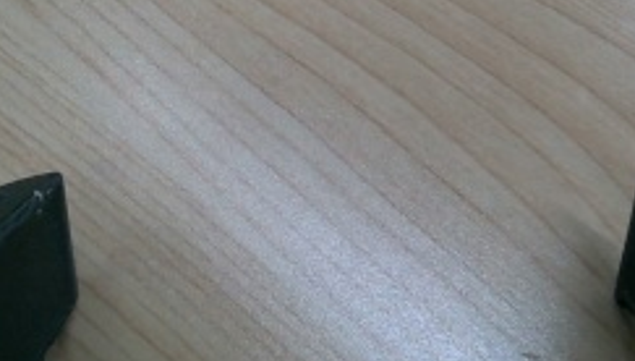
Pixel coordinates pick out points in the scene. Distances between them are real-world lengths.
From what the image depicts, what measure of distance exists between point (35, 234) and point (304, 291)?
0.148 ft

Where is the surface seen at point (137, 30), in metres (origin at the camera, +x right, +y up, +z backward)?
(-0.039, 0.033, -0.121)

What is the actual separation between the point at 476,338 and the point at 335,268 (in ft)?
0.086

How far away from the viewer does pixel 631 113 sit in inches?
4.56

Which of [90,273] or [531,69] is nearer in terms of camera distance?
[90,273]

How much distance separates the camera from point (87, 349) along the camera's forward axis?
9.3cm

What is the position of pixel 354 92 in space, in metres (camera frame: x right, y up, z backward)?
(0.007, 0.018, -0.116)

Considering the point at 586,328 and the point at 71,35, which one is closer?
the point at 586,328

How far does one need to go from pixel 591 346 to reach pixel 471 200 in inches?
1.22

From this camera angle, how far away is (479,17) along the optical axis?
12.5 centimetres

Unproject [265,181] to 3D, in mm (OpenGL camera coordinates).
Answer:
(-10, 0, -107)

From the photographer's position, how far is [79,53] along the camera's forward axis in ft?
0.387

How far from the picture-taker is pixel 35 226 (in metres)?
0.072

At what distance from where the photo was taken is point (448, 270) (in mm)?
101

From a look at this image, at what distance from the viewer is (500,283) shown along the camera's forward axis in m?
0.100

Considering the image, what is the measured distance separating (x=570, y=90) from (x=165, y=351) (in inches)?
3.67

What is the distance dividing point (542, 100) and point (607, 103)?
13mm

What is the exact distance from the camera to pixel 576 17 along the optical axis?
126 millimetres

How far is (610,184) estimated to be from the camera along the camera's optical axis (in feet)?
0.358

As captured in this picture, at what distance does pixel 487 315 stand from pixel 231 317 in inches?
1.71
